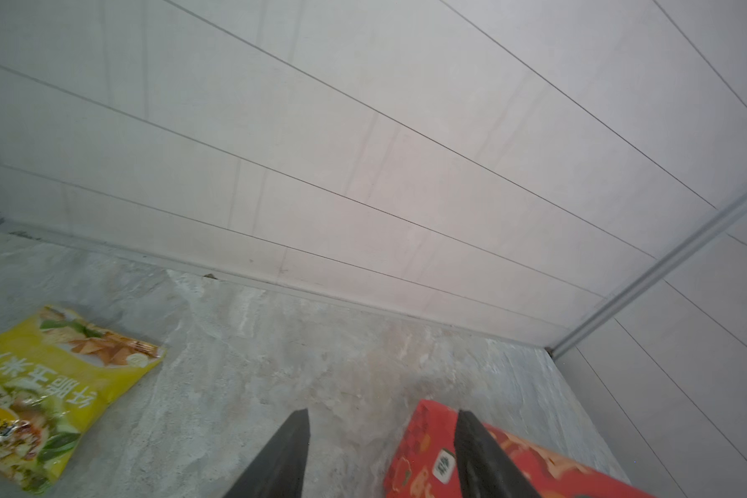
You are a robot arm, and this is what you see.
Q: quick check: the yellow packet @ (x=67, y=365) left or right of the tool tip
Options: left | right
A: left
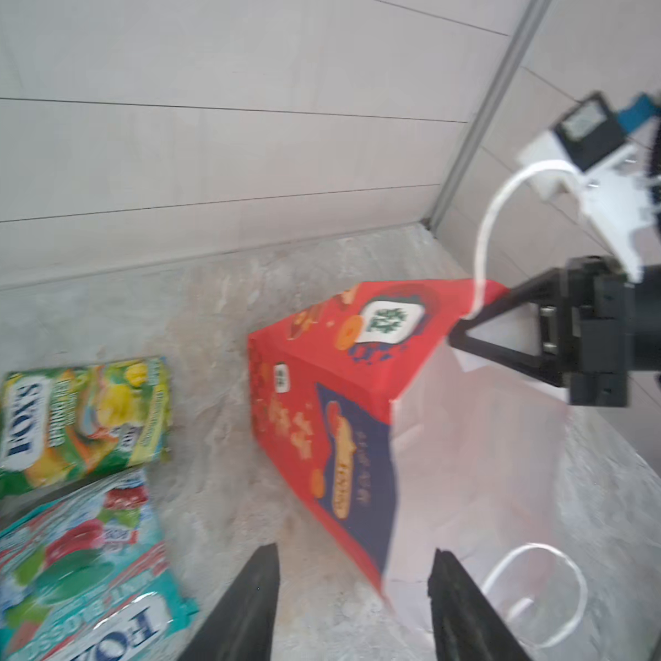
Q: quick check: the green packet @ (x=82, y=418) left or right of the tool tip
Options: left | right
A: left
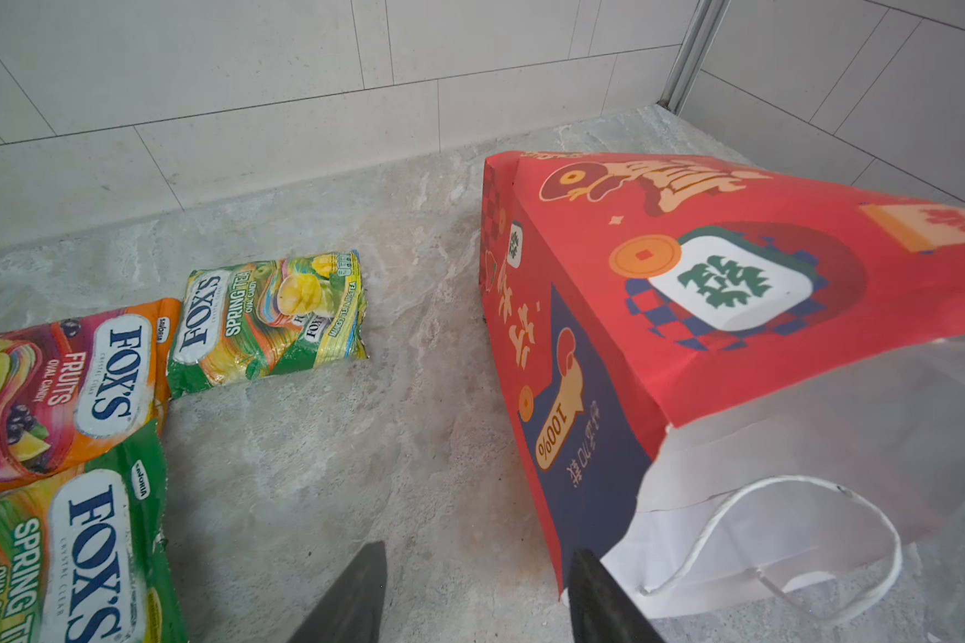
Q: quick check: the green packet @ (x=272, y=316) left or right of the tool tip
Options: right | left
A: left
